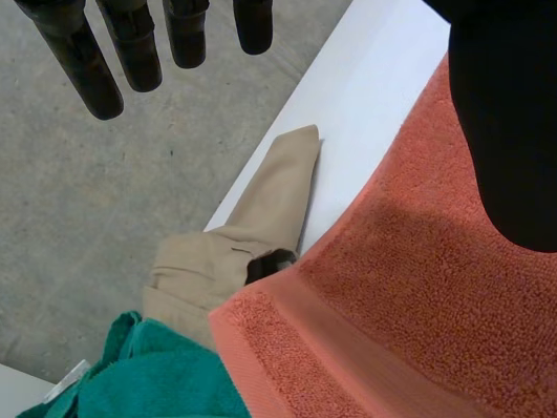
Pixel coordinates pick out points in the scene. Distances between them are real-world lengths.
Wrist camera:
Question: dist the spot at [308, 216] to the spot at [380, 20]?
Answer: Best guess: 28.1 cm.

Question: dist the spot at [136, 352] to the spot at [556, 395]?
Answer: Best guess: 26.6 cm.

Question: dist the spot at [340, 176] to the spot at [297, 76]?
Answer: Best guess: 33.7 cm.

